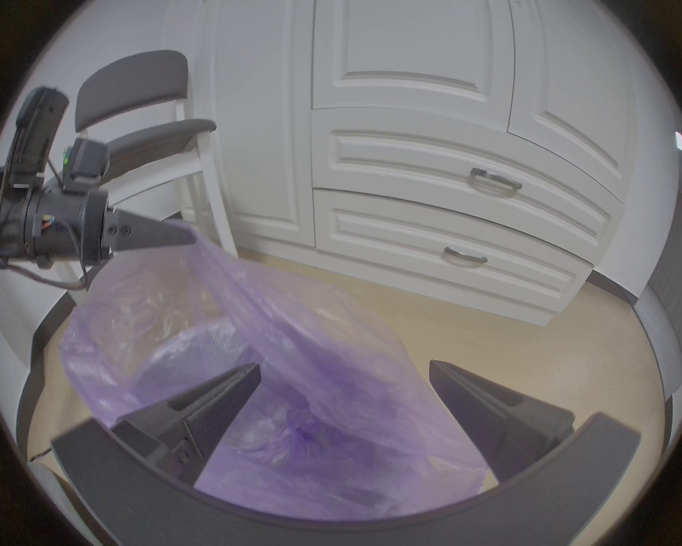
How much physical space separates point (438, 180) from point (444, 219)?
8.6 centimetres

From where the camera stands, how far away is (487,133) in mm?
229

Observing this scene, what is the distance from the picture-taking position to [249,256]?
0.656 m

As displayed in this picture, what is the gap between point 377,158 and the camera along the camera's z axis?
341 mm

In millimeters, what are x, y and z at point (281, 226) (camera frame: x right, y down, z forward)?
(-186, -145, 550)

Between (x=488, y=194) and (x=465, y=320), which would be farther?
(x=465, y=320)

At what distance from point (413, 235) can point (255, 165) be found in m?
0.468

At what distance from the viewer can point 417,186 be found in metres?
0.345

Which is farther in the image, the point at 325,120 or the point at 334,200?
the point at 334,200

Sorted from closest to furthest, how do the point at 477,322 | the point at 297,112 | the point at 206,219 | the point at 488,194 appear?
1. the point at 488,194
2. the point at 297,112
3. the point at 477,322
4. the point at 206,219

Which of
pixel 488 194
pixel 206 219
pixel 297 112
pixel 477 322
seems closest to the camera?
pixel 488 194

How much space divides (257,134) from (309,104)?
170mm

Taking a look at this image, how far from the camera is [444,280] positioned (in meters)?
0.463

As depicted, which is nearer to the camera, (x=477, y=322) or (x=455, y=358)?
(x=455, y=358)

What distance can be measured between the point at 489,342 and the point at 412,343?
22.3cm

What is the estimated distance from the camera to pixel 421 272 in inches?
18.45

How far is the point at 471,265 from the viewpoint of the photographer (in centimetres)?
39.9

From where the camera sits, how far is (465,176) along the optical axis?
0.961ft

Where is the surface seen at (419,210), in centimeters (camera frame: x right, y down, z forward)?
(17.3, -13.7, 37.6)

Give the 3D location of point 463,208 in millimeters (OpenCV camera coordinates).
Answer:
(256, -135, 331)

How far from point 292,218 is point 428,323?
1.561ft

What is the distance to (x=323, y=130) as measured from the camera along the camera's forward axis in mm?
340

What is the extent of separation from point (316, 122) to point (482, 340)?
66.2cm
